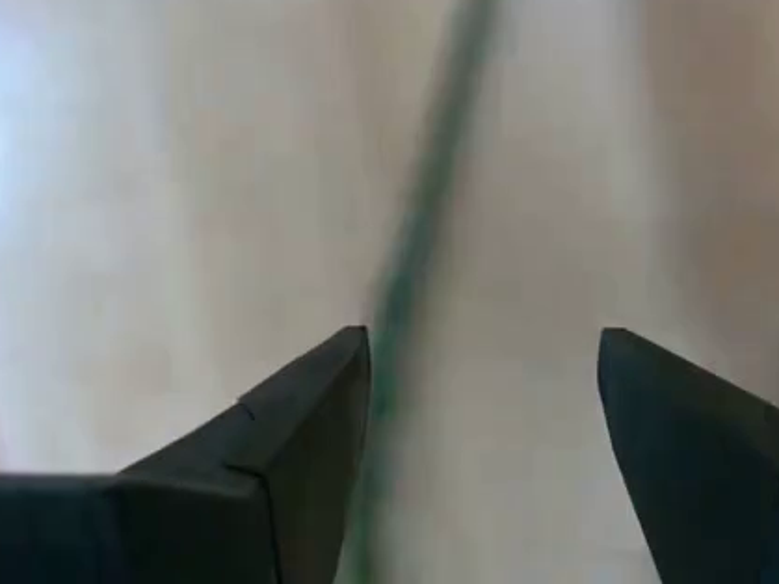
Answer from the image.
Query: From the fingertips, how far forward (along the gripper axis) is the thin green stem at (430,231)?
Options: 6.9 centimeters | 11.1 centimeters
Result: 6.9 centimeters
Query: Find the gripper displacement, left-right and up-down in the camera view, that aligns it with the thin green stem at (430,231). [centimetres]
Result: left by 1.2 centimeters and up by 0.2 centimeters
